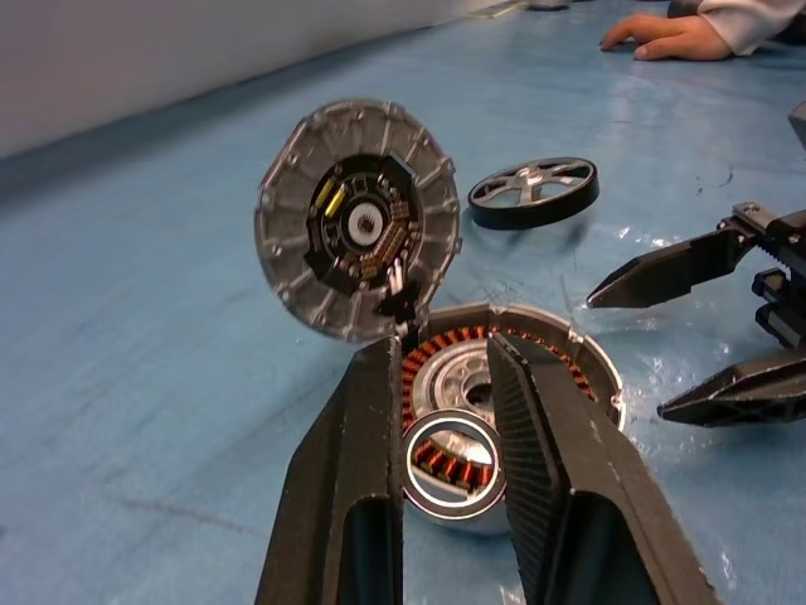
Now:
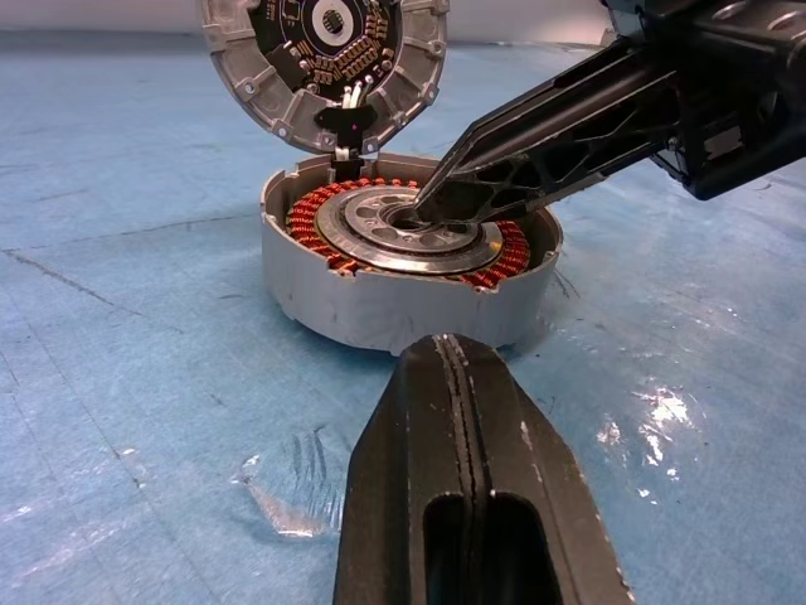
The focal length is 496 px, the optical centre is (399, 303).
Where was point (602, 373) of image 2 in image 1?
[668, 470]
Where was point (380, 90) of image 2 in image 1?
[417, 261]
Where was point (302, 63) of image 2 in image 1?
[351, 270]
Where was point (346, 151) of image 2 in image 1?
[405, 326]
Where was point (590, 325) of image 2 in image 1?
[642, 418]
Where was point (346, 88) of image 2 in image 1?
[389, 271]
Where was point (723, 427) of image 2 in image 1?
[773, 497]
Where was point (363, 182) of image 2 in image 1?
[426, 347]
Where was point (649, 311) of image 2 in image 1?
[681, 382]
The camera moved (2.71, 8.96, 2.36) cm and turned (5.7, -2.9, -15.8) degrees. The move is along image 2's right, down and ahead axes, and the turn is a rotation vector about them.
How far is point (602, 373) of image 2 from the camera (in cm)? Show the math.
Same point in image 1: (668, 470)
Lens distortion: small
Without the rotation = (668, 470) rotated by (-5.7, 2.9, 15.8) degrees = (647, 609)
Disparity in y = 609 - 373 = 236 px
Pixels from centre = 609 - 303 = 306 px
Depth = (focal length × move down - pixels from centre × move ahead) / disparity = (496 × 8.96 - 306 × 2.36) / 236 = (4444.16 - 722.16) / 236 = 3722 / 236 = 15.8 cm
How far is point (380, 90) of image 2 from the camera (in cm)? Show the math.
Same point in image 1: (417, 261)
Lens distortion: small
Without the rotation = (417, 261) rotated by (-5.7, 2.9, 15.8) degrees = (446, 320)
Disparity in y = 320 - 90 = 230 px
Pixels from centre = 320 - 303 = 17 px
Depth = (focal length × move down - pixels from centre × move ahead) / disparity = (496 × 8.96 - 17 × 2.36) / 230 = (4444.16 - 40.12) / 230 = 4404.04 / 230 = 19.1 cm
